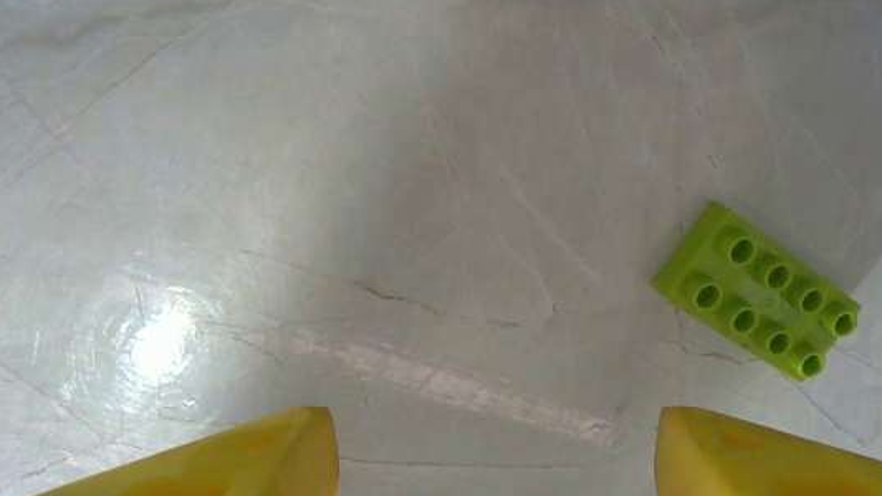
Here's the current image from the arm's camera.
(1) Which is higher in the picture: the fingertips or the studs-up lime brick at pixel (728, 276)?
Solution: The studs-up lime brick at pixel (728, 276) is higher in the picture.
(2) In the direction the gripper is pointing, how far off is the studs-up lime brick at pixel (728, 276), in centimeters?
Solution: In the pointing direction, the distance still to close between the jaws and the studs-up lime brick at pixel (728, 276) is 9.1 centimeters.
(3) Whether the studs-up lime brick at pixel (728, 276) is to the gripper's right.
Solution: yes
